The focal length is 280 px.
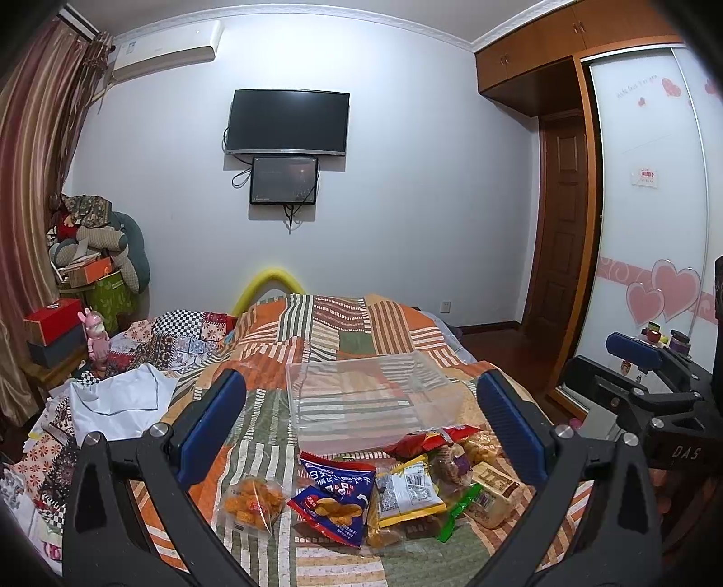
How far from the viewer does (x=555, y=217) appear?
1832 millimetres

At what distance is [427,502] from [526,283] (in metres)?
2.506

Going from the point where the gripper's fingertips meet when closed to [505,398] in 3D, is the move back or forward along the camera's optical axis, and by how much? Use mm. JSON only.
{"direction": "back", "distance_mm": 43}

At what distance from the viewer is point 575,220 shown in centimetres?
161.9

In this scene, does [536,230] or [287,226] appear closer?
[287,226]

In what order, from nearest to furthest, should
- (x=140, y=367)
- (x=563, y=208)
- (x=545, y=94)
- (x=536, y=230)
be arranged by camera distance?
(x=140, y=367) → (x=545, y=94) → (x=563, y=208) → (x=536, y=230)

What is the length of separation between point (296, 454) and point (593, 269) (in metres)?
1.498

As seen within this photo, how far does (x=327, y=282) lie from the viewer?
1822mm

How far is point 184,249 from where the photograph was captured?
58.77 inches

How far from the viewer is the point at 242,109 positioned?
50.95 inches

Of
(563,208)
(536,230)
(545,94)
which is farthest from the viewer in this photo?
(536,230)

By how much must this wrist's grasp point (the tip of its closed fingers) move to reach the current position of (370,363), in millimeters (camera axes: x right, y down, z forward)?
(16, 102, 383)

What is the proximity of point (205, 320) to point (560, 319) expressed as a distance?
2382mm

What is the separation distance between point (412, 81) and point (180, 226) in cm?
187.1

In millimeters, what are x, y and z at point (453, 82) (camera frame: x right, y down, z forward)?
(706, -1626, 1618)

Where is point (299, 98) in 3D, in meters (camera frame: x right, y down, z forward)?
(-0.385, -1.180, 1.363)

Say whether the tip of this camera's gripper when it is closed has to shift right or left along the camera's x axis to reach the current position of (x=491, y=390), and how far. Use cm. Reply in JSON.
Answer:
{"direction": "right", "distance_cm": 5.2}

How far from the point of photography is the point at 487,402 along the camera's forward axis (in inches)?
3.94

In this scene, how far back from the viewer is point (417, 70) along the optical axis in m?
1.533

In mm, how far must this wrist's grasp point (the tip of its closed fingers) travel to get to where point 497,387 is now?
64

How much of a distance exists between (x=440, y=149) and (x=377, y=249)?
0.872 m

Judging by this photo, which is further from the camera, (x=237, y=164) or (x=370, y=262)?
(x=370, y=262)

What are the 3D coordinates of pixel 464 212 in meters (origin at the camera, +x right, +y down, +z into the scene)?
(0.772, -0.598, 1.940)

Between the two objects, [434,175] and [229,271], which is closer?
[229,271]

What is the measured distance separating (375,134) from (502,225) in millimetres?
1264

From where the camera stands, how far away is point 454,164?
1813 mm

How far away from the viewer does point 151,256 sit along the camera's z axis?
4.686 ft
